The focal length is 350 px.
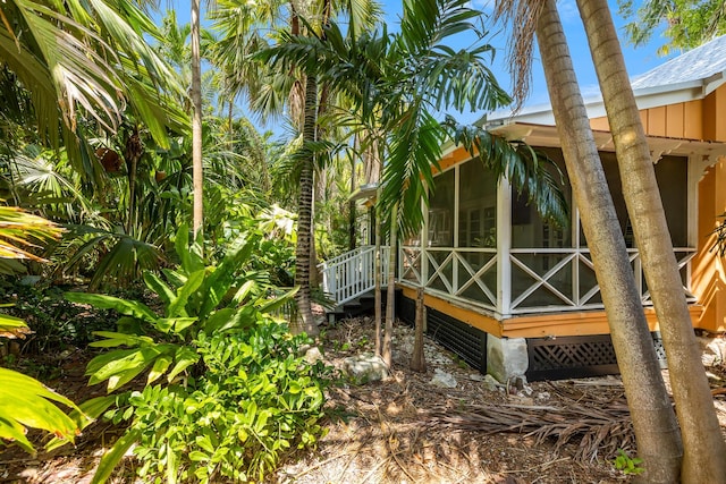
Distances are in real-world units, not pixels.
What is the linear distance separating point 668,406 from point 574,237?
305cm

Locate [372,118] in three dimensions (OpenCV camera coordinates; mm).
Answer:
(102, -1312, 3736)

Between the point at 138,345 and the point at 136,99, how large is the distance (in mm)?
1643

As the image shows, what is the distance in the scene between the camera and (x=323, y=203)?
11.3m

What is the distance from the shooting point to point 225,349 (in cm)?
239

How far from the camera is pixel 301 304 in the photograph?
4.71 m

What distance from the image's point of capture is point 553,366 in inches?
173

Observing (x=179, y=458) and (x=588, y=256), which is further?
(x=588, y=256)

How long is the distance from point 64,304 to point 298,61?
388cm

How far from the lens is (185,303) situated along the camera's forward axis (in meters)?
2.51

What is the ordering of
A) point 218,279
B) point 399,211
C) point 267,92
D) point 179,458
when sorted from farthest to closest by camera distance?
point 267,92 → point 399,211 → point 218,279 → point 179,458

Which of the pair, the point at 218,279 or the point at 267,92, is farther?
the point at 267,92

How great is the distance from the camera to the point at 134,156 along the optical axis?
3.66 m

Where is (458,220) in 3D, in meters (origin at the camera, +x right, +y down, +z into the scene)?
(1.52, -0.34, 5.59)

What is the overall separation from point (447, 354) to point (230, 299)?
3417 mm

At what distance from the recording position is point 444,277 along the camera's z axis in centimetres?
588

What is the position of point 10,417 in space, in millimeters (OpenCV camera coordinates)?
(-1018, 508, 1018)

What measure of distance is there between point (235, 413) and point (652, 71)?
9.69m

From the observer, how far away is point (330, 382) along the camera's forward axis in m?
2.94

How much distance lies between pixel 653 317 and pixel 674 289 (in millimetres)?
3739

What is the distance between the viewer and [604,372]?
4.52m

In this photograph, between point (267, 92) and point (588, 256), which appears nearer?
point (588, 256)

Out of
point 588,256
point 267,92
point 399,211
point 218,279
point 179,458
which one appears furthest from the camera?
point 267,92
